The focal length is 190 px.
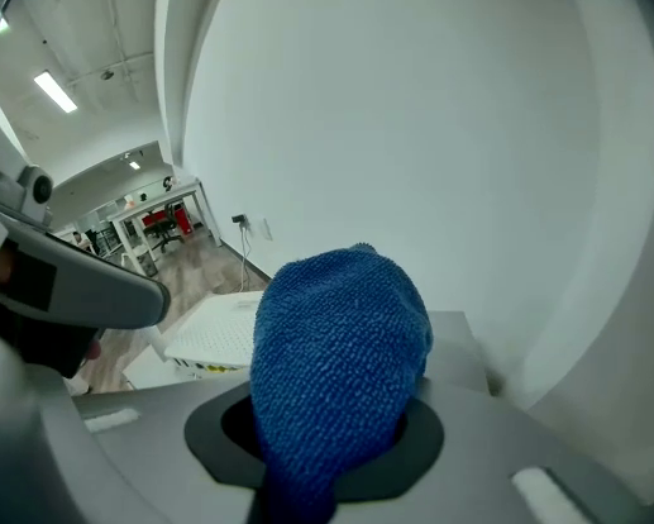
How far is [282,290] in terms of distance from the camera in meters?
0.070

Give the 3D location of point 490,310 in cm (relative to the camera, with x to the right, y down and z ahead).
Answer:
(23.8, 6.9, 22.5)

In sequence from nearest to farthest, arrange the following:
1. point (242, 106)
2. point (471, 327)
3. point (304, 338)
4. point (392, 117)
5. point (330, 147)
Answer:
point (304, 338) → point (392, 117) → point (471, 327) → point (330, 147) → point (242, 106)

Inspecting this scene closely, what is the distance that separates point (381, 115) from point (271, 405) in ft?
1.071

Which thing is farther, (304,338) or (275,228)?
(275,228)

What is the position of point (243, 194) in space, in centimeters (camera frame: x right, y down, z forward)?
(-36.9, -30.3, 78.7)

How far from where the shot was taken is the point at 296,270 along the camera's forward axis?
0.074 m

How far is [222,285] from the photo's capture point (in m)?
1.148

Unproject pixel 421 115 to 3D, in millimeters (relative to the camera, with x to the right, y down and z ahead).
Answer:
(118, -184, 194)

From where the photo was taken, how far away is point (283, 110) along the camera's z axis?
36.7cm

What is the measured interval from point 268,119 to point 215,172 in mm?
832

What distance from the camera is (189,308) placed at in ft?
3.198

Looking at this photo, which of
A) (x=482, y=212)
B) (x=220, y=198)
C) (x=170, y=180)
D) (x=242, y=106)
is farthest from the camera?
(x=170, y=180)

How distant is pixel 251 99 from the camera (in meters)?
0.436

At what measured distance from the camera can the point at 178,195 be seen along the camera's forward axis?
1.555m

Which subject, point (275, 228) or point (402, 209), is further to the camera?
point (275, 228)

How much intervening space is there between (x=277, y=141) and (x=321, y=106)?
18.7cm

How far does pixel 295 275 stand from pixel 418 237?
0.259m

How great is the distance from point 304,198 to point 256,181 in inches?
11.55

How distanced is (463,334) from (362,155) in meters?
0.294

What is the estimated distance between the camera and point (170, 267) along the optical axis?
1.646m

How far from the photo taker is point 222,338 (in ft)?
0.599

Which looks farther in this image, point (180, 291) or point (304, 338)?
point (180, 291)
